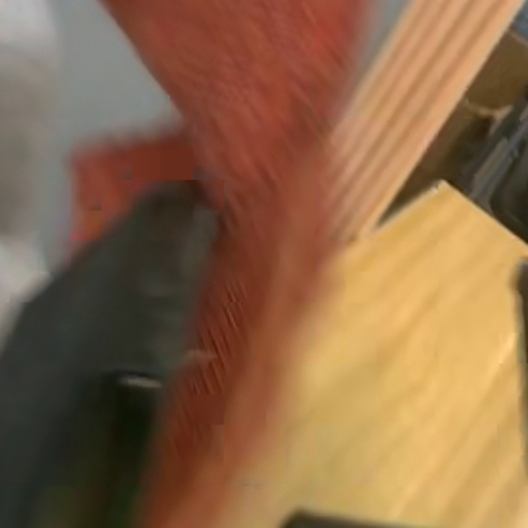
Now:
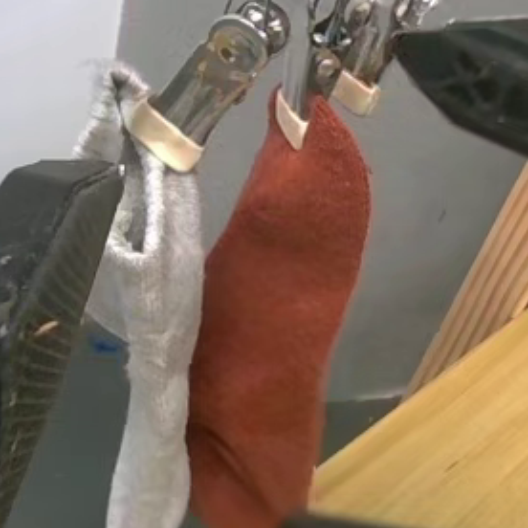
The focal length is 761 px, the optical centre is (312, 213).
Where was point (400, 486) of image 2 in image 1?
hidden
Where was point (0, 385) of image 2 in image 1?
on the gripper
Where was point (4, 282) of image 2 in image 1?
on the gripper
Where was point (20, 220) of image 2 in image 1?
on the gripper
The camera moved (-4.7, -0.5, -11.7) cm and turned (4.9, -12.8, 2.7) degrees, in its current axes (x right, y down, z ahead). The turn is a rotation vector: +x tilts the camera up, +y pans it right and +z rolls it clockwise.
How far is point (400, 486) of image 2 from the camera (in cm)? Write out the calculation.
Same point in image 1: hidden, so can't triangulate
Estimated depth ≈ 40.5 cm
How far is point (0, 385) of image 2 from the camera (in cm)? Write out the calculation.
Same point in image 1: it moves with the camera, so can't triangulate
Estimated depth ≈ 6.4 cm
